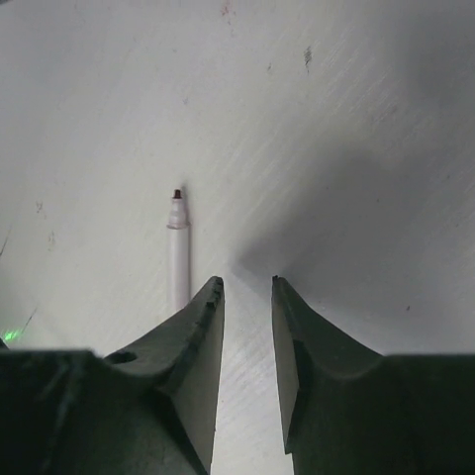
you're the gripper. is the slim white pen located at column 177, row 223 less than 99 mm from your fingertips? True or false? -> true
